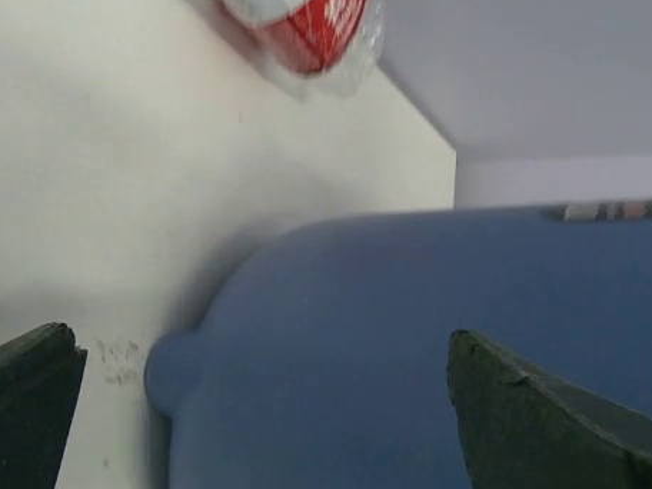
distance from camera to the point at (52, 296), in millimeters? about 196 mm
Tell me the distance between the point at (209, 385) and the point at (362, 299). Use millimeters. about 65 mm
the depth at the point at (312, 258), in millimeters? about 238 mm
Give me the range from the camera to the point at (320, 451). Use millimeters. about 192 mm
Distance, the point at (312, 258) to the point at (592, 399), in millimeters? about 147 mm
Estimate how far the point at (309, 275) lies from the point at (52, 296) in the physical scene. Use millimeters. about 90 mm
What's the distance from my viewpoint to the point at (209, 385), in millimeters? about 222 mm
